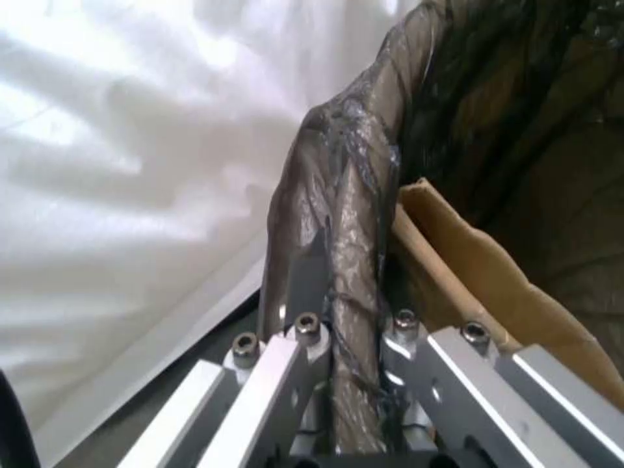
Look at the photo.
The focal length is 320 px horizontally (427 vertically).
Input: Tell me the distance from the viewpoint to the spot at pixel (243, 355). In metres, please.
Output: Somewhere near 0.096 m.
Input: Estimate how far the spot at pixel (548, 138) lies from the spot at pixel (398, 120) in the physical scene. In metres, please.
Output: Around 0.151 m.
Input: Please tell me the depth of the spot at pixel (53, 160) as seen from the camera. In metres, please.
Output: Somewhere near 0.202 m.
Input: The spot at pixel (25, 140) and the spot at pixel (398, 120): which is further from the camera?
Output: It's the spot at pixel (25, 140).
